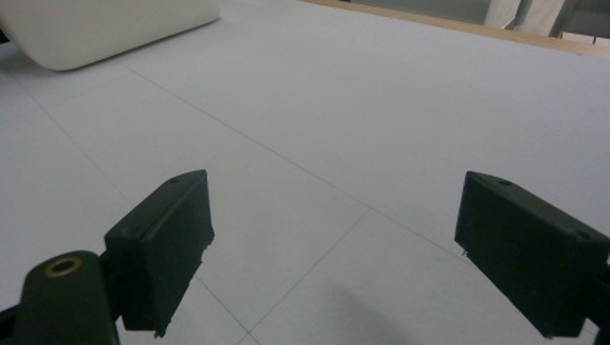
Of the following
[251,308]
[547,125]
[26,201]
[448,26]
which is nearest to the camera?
[251,308]

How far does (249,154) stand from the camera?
22.5 cm

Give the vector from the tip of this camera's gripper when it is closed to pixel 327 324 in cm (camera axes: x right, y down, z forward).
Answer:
(0.1, 6.0, 2.3)

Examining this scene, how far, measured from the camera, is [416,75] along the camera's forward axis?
0.974ft

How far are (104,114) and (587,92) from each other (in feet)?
1.366

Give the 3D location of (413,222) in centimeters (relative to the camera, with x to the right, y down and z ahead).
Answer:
(6.0, 2.8, 17.3)

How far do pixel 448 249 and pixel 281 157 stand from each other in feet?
0.391

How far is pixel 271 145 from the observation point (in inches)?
9.04

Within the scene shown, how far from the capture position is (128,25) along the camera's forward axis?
1.170 ft

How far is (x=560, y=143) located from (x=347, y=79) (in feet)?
0.570

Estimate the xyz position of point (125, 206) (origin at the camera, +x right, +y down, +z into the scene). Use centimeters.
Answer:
(-11.1, 2.1, 19.3)

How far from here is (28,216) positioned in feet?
0.625

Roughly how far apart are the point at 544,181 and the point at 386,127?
10.6 centimetres

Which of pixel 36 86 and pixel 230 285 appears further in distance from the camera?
pixel 36 86

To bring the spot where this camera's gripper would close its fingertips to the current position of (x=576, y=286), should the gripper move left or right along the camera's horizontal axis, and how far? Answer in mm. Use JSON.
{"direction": "right", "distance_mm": 48}

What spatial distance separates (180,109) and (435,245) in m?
0.230

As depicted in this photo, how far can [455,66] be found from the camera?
30.5cm

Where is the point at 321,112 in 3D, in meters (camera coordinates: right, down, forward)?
(0.014, -0.049, 0.259)

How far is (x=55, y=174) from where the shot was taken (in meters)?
0.218

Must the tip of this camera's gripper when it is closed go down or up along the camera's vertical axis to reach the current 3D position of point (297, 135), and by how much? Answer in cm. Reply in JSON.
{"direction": "up", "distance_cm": 3.4}

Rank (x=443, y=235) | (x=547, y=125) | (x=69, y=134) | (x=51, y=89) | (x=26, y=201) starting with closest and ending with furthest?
(x=443, y=235), (x=26, y=201), (x=547, y=125), (x=69, y=134), (x=51, y=89)

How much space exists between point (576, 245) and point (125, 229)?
0.305ft

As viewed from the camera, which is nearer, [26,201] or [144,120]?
[26,201]

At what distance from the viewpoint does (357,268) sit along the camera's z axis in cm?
15.4

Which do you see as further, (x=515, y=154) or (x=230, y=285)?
(x=515, y=154)

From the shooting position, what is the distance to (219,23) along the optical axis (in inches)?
17.45

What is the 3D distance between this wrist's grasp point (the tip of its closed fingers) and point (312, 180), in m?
0.089
